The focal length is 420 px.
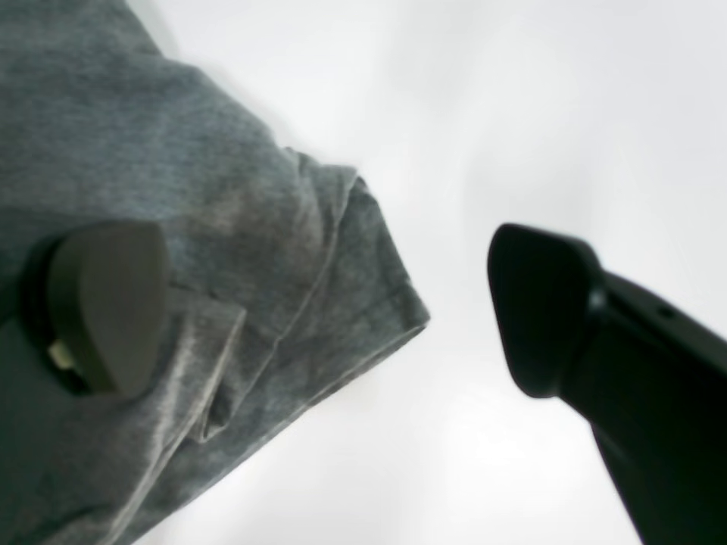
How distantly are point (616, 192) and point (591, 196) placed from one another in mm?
16

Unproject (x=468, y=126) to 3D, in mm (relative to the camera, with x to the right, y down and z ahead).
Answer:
(59, -84, 245)

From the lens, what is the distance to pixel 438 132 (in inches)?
9.51

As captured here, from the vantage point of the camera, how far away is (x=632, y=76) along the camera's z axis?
0.268 m

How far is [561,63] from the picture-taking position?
0.259m

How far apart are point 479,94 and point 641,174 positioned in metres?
0.111

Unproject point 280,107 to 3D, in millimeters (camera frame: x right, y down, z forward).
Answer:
(-45, -89, 221)

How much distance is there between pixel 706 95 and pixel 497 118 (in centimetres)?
14.1

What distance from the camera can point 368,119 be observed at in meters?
0.232

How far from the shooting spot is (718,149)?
279mm

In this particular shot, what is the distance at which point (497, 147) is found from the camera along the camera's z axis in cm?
24.9

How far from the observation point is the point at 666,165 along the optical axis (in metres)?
0.271

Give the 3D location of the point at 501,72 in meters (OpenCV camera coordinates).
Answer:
(0.079, -0.117, 0.250)

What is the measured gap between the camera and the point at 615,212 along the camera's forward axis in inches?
10.31

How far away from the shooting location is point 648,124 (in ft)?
0.884
